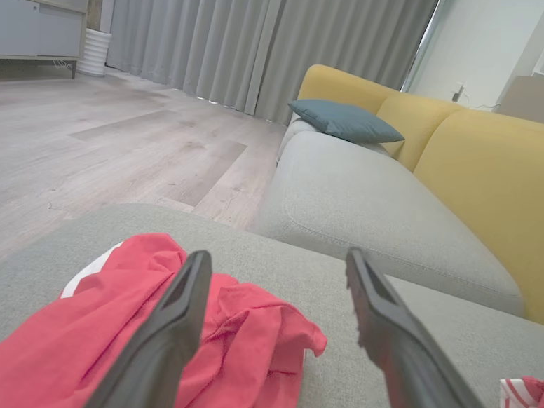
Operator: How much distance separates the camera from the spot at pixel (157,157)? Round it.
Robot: Looks like 1.7 m.
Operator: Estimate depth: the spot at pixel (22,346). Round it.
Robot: Roughly 0.2 m from the viewpoint.
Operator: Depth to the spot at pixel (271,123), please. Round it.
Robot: Maybe 3.6 m.
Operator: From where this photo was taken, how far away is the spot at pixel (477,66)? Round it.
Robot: The depth is 2.0 m.
